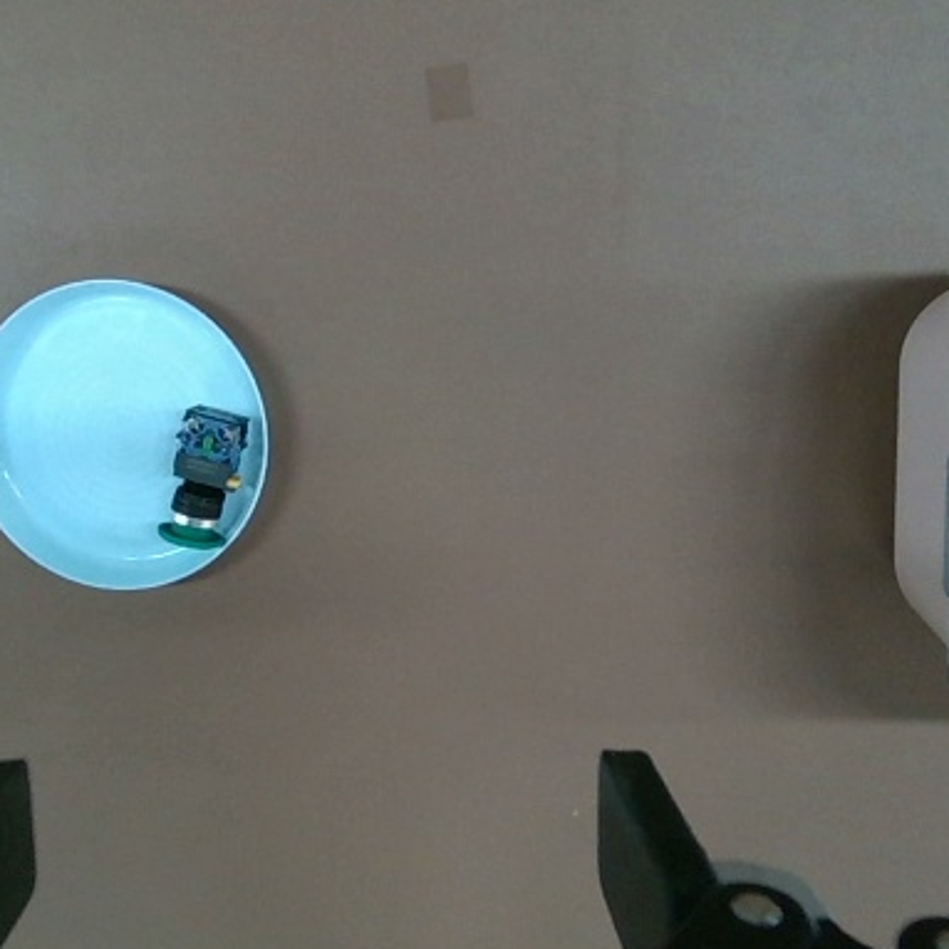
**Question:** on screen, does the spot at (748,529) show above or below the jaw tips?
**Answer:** Above

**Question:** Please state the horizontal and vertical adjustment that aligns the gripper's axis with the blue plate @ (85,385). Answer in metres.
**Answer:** Left 0.168 metres; up 0.041 metres

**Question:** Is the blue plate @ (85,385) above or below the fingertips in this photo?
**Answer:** Above

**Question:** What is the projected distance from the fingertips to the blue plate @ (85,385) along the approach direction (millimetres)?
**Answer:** 415 millimetres

